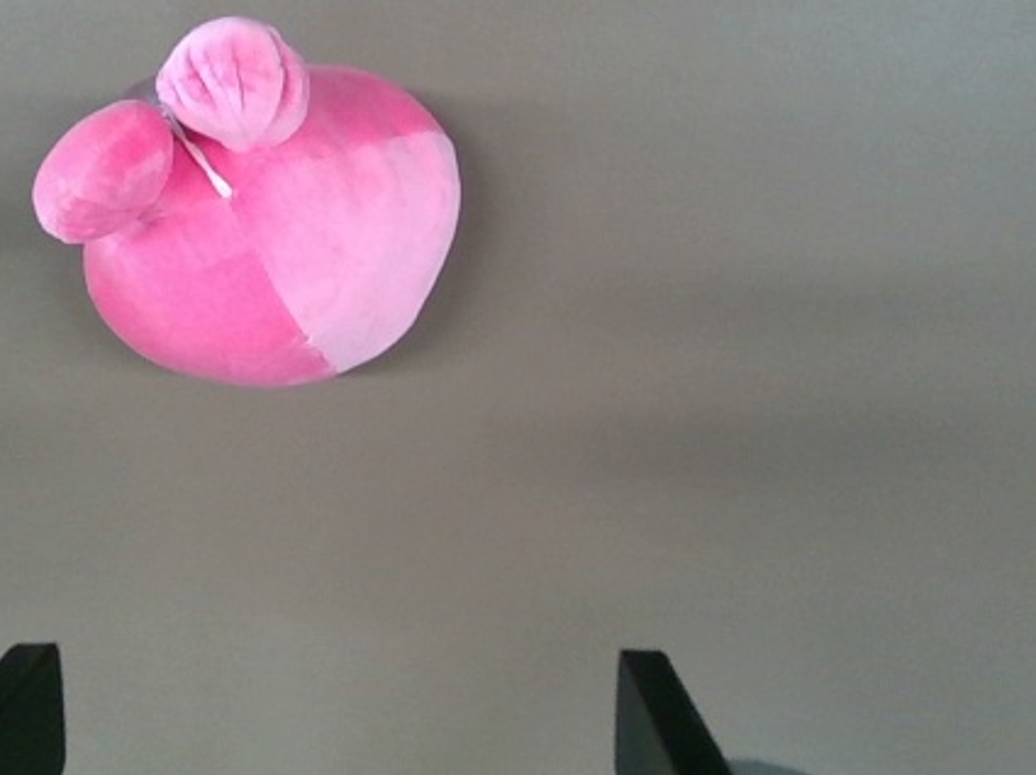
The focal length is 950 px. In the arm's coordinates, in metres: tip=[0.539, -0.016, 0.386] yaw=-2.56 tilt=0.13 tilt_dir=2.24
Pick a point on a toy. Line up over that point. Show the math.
Toy: at (257, 215)
Spot straight below the gripper: (376, 314)
Error right in the picture ≈ -0.046 m
Error up in the picture ≈ 0.052 m
Picture right, in the arm's axes = (cos(yaw), sin(yaw)) = (cos(-2.56), sin(-2.56)) = (-0.836, -0.549)
Picture up, in the arm's axes = (-sin(yaw), cos(yaw)) = (0.549, -0.836)
Move = error right * picture right + error up * picture up = -0.046 * (-0.836, -0.549) + 0.052 * (0.549, -0.836) = (0.067, -0.018) m
Target = tip + move = (0.539, -0.016) + (0.067, -0.018) = (0.606, -0.034) m
Distance to move = sqrt(0.067^2 + (-0.018)^2) = 0.069 m
Lined up before moving (within 0.02 m)? 0.069 >= 0.02, so no
